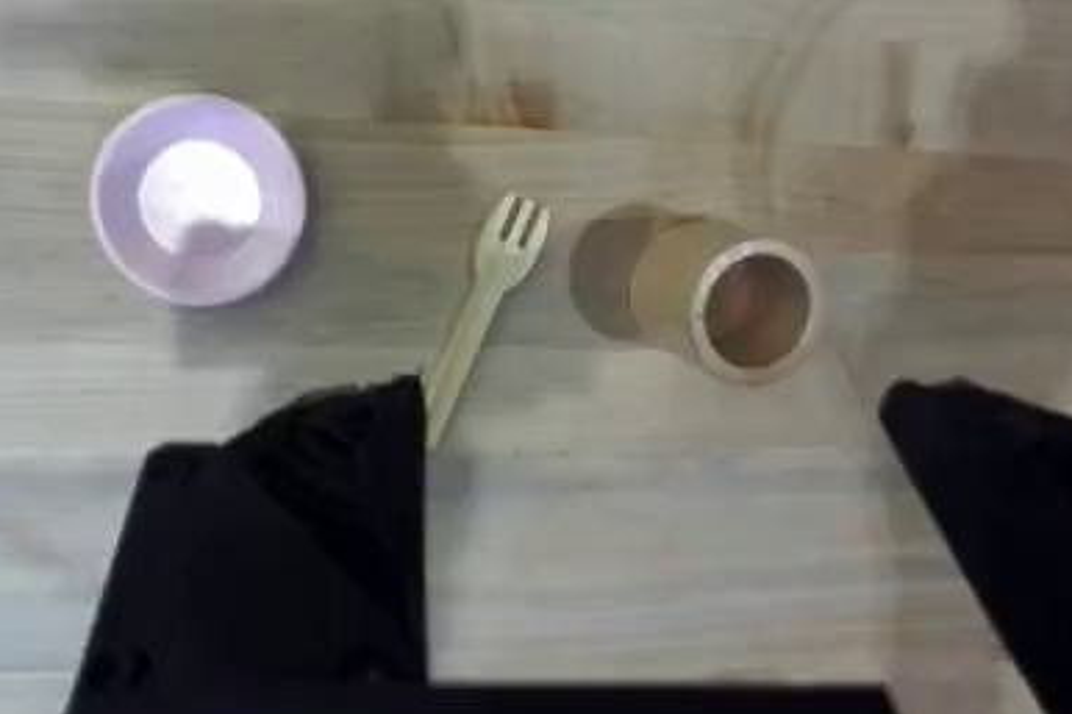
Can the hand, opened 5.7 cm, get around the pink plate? no
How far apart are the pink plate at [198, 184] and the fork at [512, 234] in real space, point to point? about 12.8 cm
